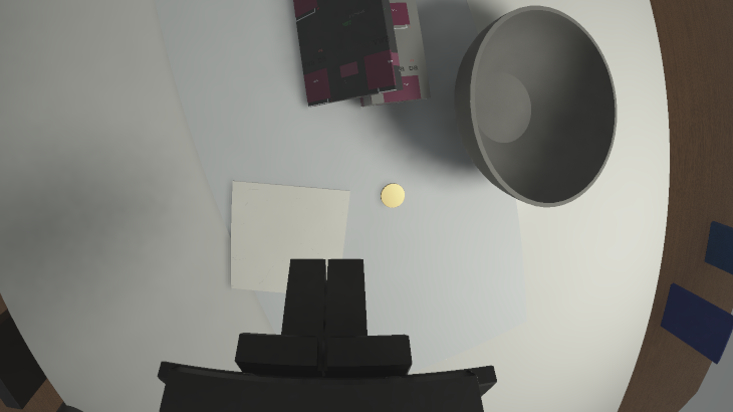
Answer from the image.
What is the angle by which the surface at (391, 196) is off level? 0°
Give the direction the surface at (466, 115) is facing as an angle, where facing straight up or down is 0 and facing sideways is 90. 88°
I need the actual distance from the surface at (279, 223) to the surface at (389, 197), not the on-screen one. 87 millimeters
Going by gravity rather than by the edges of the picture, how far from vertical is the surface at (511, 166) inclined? 43°
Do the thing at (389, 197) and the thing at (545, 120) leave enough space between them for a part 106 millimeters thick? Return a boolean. false
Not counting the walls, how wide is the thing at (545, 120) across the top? 131 millimeters
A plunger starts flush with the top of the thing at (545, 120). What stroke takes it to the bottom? 68 millimeters
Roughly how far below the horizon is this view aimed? 73°
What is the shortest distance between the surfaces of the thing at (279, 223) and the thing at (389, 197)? 24 millimeters
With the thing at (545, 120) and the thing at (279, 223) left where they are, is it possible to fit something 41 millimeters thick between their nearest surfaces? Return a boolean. true
